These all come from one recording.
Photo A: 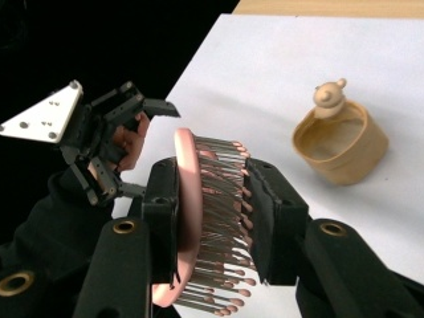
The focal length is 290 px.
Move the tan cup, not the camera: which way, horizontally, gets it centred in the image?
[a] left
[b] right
[a]
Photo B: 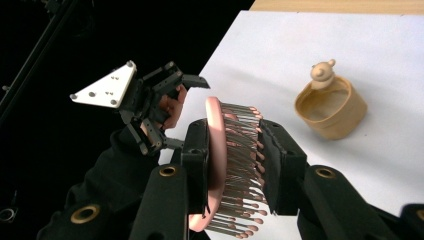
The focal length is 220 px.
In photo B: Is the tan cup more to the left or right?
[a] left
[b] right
[b]
